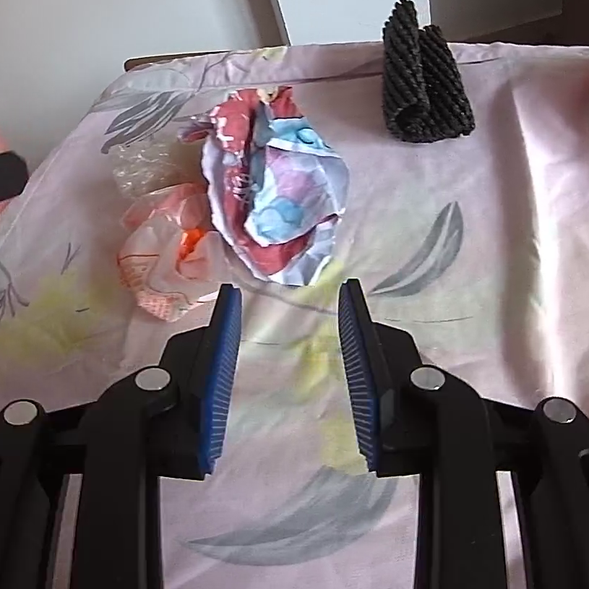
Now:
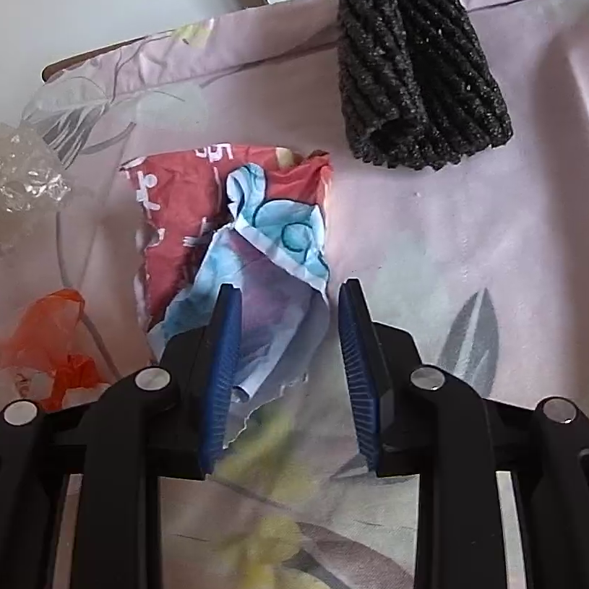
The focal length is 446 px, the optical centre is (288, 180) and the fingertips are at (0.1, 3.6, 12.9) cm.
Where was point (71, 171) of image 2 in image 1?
[164, 132]
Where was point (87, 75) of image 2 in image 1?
[178, 69]
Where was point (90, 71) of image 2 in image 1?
[180, 66]
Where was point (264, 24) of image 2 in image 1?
[325, 55]
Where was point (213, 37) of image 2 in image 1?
[287, 58]
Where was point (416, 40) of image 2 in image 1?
[425, 72]
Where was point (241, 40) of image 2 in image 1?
[308, 63]
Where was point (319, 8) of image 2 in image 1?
[363, 51]
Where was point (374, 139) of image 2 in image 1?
[398, 118]
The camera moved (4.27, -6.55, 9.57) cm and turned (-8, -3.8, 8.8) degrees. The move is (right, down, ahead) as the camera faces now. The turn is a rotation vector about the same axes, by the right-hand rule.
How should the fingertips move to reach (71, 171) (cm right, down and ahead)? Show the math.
In image 1: (164, 132)
Lens distortion: too large to triangulate
Depth ~ 23.3 cm
Right of the camera ~ -12.4 cm
Down from the camera ~ -0.5 cm
Offset = (right, down, depth) - fingertips = (-12.4, -0.5, 23.3) - (0.1, 3.6, 12.9) = (-12.5, -4.1, 10.4) cm
Between the fingers? no
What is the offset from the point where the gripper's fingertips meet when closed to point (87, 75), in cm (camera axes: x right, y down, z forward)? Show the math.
In image 1: (178, 69)
Lens distortion: too large to triangulate
Depth ~ 26.9 cm
Right of the camera ~ -13.4 cm
Down from the camera ~ -7.0 cm
Offset = (right, down, depth) - fingertips = (-13.4, -7.0, 26.9) - (0.1, 3.6, 12.9) = (-13.5, -10.6, 14.0) cm
Between the fingers? no
